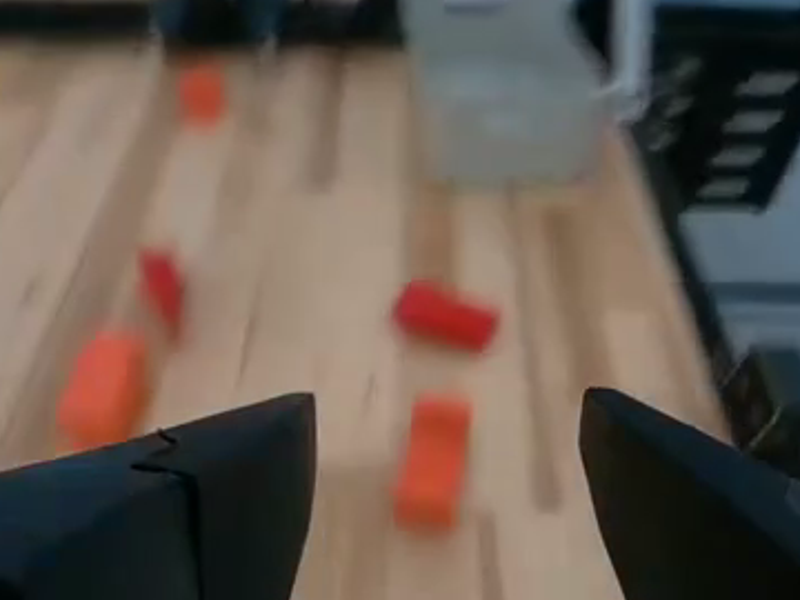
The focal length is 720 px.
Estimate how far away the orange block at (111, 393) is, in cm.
37.8
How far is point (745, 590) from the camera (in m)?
0.066
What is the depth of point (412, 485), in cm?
35.5
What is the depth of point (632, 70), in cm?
61.0
